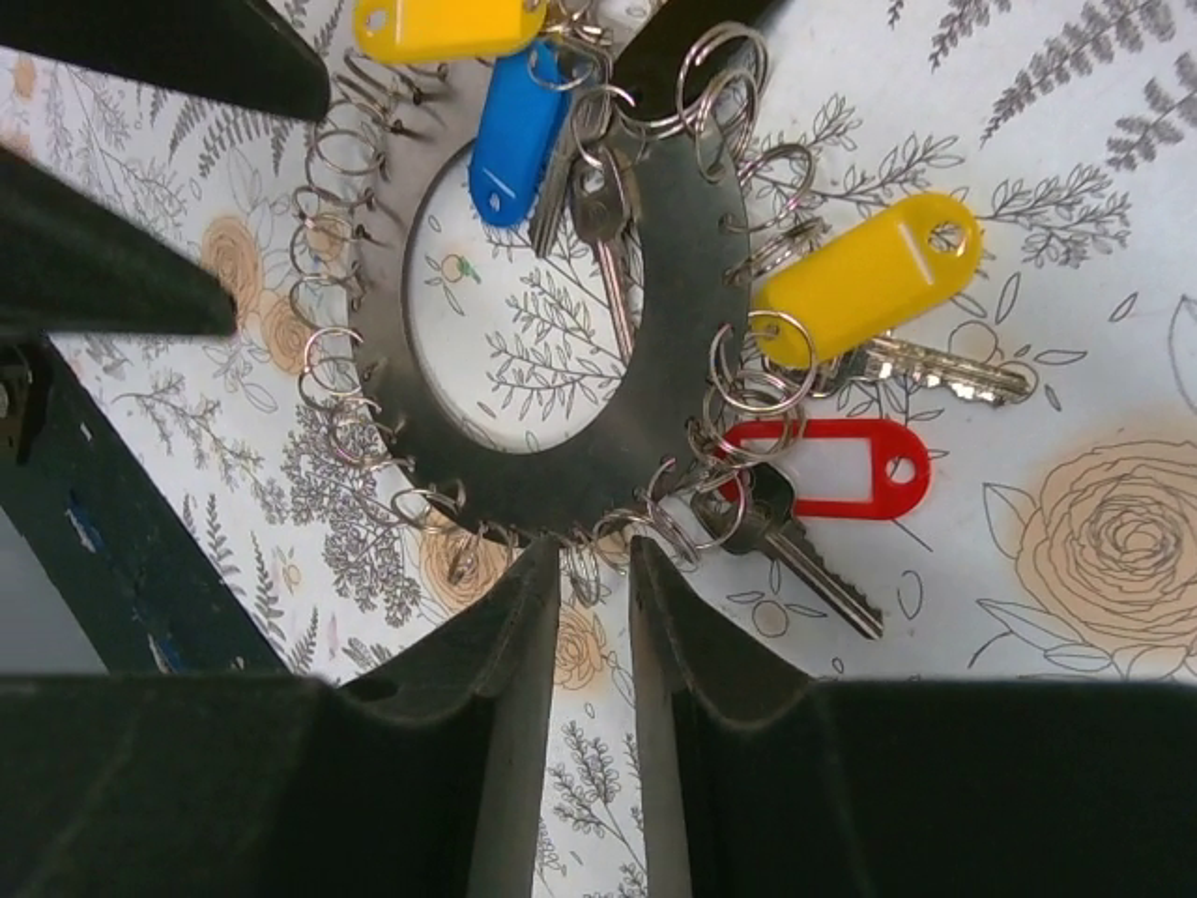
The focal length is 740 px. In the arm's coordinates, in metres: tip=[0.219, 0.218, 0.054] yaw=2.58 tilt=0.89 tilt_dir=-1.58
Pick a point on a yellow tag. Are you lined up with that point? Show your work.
Yellow tag: pixel (911, 257)
Spot straight below the gripper: (686, 512)
Offset right in the picture: about 0.050 m
Offset up in the picture: about 0.059 m
Picture right, in the arm's axes = (cos(yaw), sin(yaw)) = (cos(2.58), sin(2.58)) = (-0.846, 0.533)
Picture up, in the arm's axes = (-sin(yaw), cos(yaw)) = (-0.533, -0.846)
Move = offset right * picture right + offset up * picture up = 0.050 * (-0.846, 0.533) + 0.059 * (-0.533, -0.846) = (-0.074, -0.023) m
Target = tip + move = (0.219, 0.218) + (-0.074, -0.023) = (0.145, 0.195) m
Length of the move = sqrt((-0.074)^2 + (-0.023)^2) = 0.077 m
Lined up (within 0.02 m)? 0.077 >= 0.02, so no
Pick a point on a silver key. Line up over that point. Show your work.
Silver key: pixel (601, 210)
Spot straight below the gripper: (686, 512)
Offset right in the picture: about -0.022 m
Offset up in the picture: about 0.074 m
Picture right, in the arm's axes = (cos(yaw), sin(yaw)) = (cos(2.58), sin(2.58)) = (-0.846, 0.533)
Picture up, in the arm's axes = (-sin(yaw), cos(yaw)) = (-0.533, -0.846)
Move = offset right * picture right + offset up * picture up = -0.022 * (-0.846, 0.533) + 0.074 * (-0.533, -0.846) = (-0.021, -0.074) m
Target = tip + move = (0.219, 0.218) + (-0.021, -0.074) = (0.198, 0.144) m
Length of the move = sqrt((-0.021)^2 + (-0.074)^2) = 0.077 m
Lined up before moving (within 0.02 m)? 0.077 >= 0.02, so no
